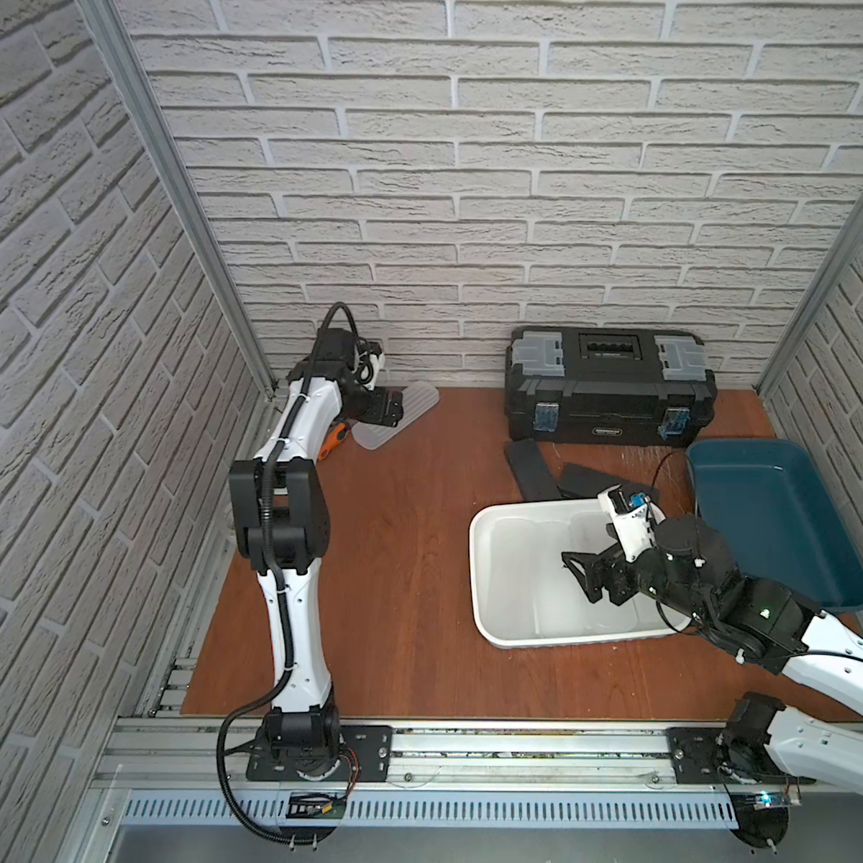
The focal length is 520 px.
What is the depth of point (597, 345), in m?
1.071
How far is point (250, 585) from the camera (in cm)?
92.5
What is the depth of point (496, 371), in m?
1.236
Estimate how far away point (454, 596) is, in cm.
91.4
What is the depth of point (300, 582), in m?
0.616
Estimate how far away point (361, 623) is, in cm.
88.3
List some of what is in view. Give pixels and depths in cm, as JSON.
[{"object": "long black pencil case", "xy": [534, 482], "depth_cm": 104.3}, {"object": "black plastic toolbox", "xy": [577, 385], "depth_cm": 99.4}]
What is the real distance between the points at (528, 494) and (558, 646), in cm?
29.2
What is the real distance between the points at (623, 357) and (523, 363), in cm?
20.2
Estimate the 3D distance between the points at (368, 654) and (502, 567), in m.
0.262
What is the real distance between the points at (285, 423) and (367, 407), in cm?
27.4
